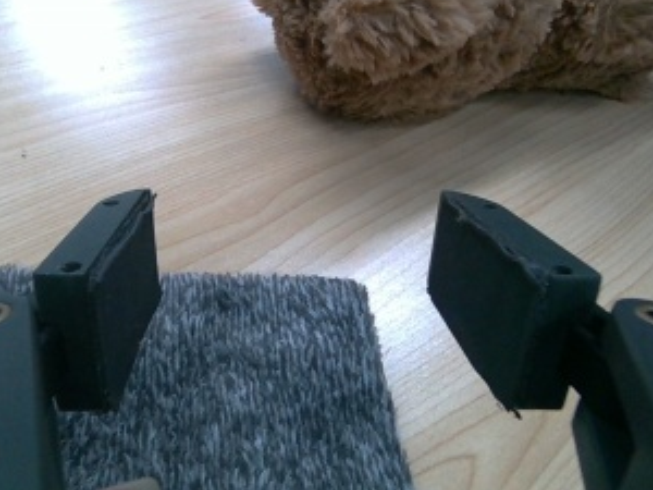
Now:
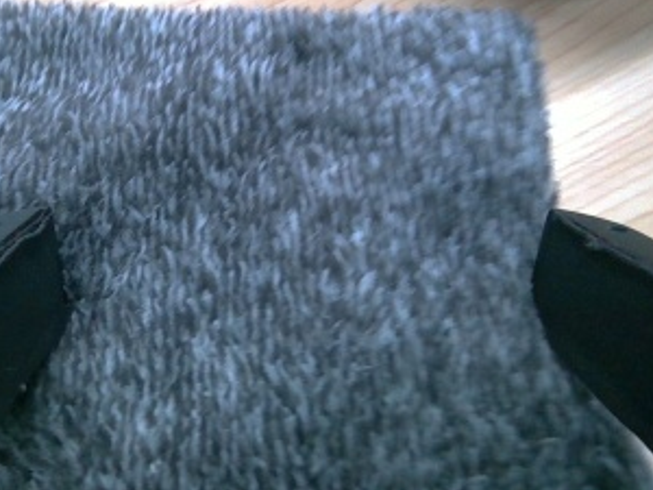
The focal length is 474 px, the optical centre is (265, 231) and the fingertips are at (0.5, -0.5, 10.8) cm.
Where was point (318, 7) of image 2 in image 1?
[234, 274]
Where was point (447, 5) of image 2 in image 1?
[313, 276]
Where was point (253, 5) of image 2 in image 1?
[190, 272]
